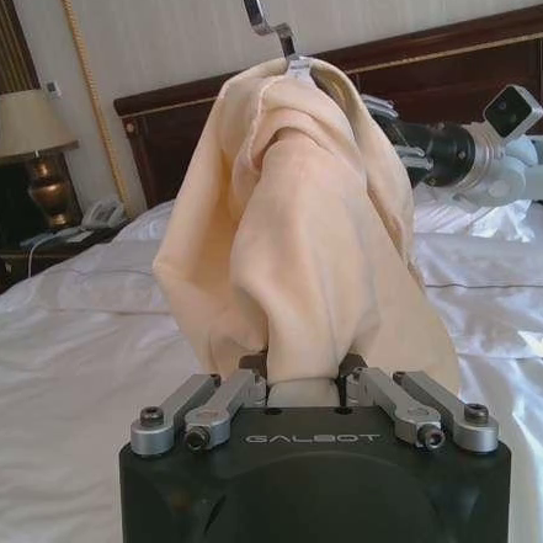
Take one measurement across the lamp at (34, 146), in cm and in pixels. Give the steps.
True size ≈ 57.7 cm
Edge pixels: (32, 90), (36, 203)
Size in pixels = √((36 − 32)² + (203 − 90)²) = 113 px
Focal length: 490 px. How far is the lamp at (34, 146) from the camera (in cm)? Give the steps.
Depth = focal length × true size / size in pixels = 490 × 57.7 / 113 = 250.2 cm
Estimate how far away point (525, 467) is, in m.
0.637
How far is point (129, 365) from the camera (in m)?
1.063
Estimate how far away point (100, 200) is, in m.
2.581
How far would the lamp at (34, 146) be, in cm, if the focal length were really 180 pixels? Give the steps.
Depth = focal length × true size / size in pixels = 180 × 57.7 / 113 = 91.9 cm
